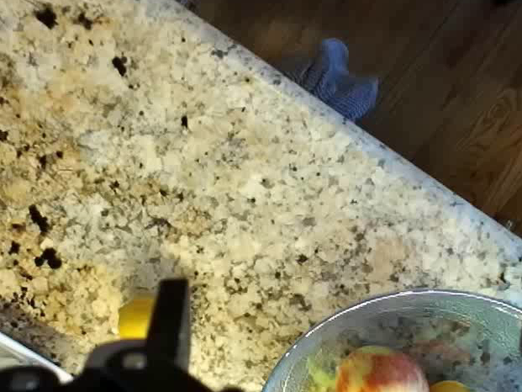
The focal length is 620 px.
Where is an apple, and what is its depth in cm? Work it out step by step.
Position in the image: (381, 384)
Edge pixels: (335, 390), (428, 390)
Apparent span = 428 - 335 = 93 px
Real span: about 7.9 cm
Depth = focal length * real span / apparent span = 620 * 7.9 / 93 = 52.7 cm
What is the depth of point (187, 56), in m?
0.554
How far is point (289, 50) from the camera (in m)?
1.468
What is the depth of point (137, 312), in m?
0.572
